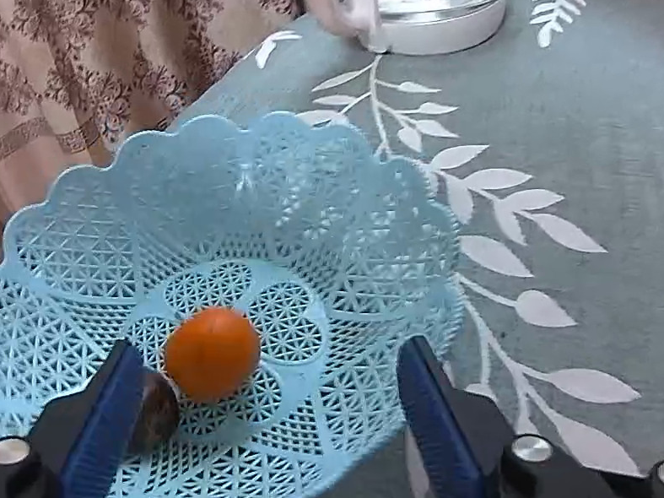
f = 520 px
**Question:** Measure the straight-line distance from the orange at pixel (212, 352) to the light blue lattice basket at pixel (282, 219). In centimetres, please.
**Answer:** 10.2 cm

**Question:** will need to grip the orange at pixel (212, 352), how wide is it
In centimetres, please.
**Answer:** 3.8 cm

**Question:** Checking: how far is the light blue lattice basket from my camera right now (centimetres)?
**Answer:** 27.5 cm

